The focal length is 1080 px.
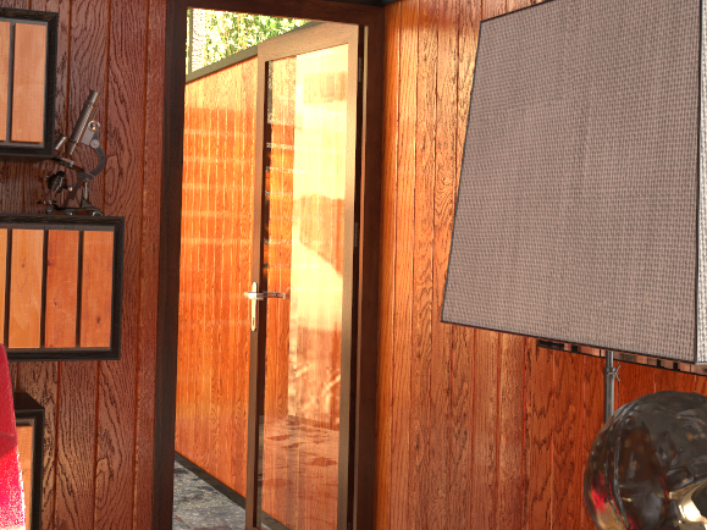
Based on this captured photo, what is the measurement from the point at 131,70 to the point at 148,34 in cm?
12

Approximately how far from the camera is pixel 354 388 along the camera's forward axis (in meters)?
3.65

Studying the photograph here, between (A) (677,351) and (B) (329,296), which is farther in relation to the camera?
(B) (329,296)

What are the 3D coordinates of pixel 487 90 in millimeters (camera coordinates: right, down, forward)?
(118, -154, 965)

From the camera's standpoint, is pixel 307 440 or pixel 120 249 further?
pixel 307 440

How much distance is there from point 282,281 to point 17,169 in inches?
47.8

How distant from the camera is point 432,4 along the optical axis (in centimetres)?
329

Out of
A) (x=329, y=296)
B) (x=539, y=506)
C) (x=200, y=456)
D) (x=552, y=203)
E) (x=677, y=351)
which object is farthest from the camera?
(x=200, y=456)

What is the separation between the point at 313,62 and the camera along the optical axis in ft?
12.6

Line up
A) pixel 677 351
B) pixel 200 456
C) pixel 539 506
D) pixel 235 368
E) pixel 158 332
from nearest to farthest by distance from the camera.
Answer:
pixel 677 351
pixel 539 506
pixel 158 332
pixel 235 368
pixel 200 456

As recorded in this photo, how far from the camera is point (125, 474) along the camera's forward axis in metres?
3.24

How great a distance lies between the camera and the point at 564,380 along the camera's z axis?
271 centimetres

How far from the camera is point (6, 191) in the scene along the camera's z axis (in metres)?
3.05

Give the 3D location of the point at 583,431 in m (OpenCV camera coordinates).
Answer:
(0.54, 0.39, 2.65)

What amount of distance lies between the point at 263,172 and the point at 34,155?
140cm

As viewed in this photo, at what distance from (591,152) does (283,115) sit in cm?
322

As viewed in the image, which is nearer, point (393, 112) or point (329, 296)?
point (393, 112)

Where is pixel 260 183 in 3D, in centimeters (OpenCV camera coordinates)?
(-35, -31, 410)

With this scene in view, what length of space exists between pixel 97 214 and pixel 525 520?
139 centimetres

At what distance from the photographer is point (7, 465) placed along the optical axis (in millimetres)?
1880

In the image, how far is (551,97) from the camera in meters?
0.88

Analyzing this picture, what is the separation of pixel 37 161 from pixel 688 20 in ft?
8.29

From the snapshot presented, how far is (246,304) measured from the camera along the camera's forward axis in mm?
4697
